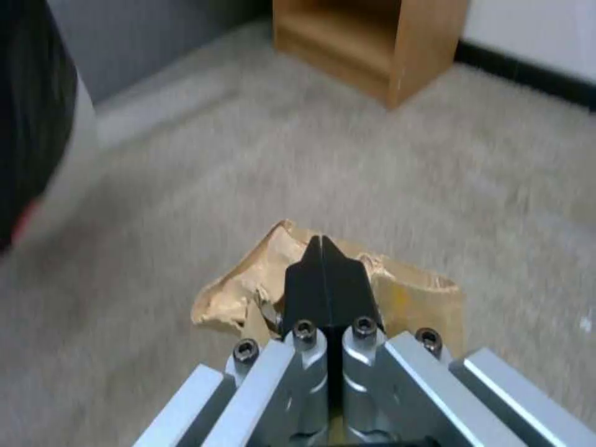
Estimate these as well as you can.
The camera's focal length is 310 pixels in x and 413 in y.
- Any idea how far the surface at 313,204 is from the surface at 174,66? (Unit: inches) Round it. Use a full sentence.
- The segment joining the surface at 313,204 and the surface at 174,66 has a length of 22 in.
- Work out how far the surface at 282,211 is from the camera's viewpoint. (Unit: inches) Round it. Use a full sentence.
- The camera sees the surface at 282,211 at a depth of 19 in.
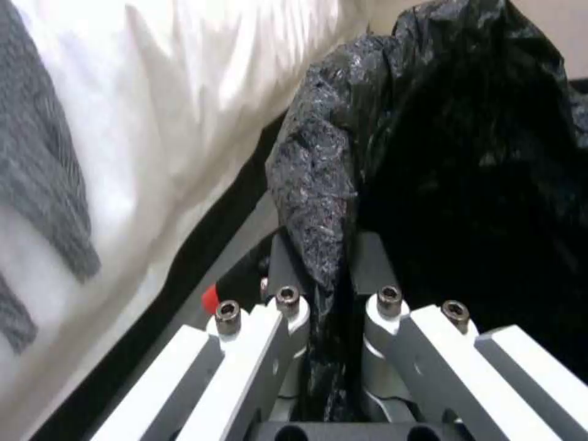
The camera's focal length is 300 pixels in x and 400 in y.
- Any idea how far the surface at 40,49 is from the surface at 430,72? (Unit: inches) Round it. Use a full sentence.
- The segment joining the surface at 40,49 and the surface at 430,72 has a length of 11 in.
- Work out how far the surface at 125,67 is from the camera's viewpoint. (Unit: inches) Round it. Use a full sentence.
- The camera sees the surface at 125,67 at a depth of 11 in.
